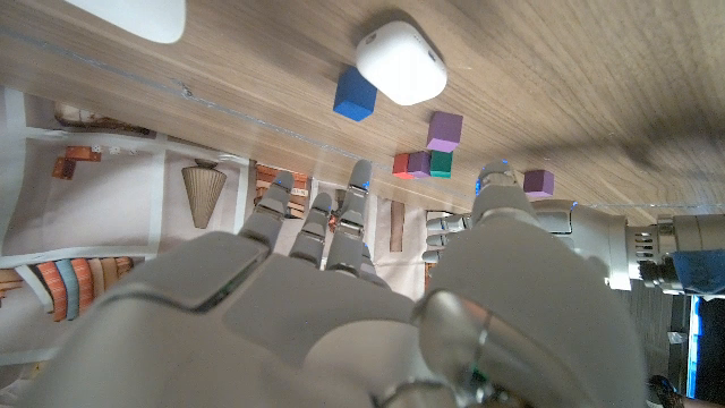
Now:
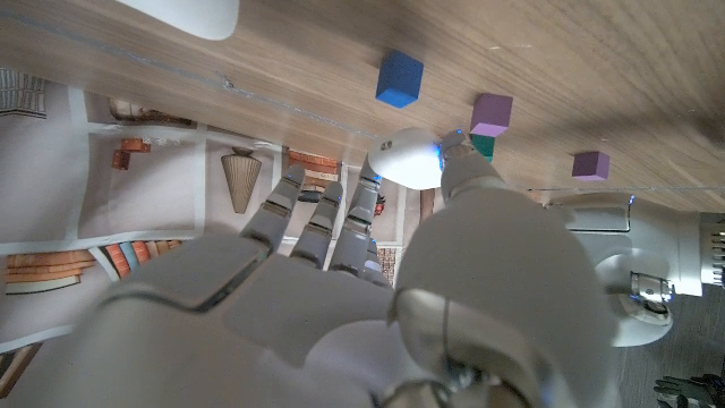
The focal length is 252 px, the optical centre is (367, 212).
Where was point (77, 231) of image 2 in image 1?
[2, 247]
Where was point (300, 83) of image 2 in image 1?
[262, 94]
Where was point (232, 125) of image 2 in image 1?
[195, 136]
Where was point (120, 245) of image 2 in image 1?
[56, 263]
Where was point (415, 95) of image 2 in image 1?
[370, 109]
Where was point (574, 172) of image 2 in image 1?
[525, 188]
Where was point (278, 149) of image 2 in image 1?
[244, 162]
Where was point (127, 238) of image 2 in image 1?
[65, 255]
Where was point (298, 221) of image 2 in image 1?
hidden
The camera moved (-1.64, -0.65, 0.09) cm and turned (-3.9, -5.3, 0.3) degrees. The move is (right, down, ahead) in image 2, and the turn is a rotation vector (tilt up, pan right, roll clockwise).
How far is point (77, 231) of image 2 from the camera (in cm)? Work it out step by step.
In image 1: (2, 247)
Lens distortion: small
Without the rotation = (2, 247) rotated by (3.9, 5.3, -0.3) degrees = (68, 228)
Parallax in x = 68 - 77 = -9 px, too small to triangulate
Depth by eye: about 45.1 cm
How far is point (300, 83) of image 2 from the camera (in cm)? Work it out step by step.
In image 1: (262, 94)
Lens distortion: small, but non-square pixels can throw off triangulation
Depth by eye: about 26.2 cm
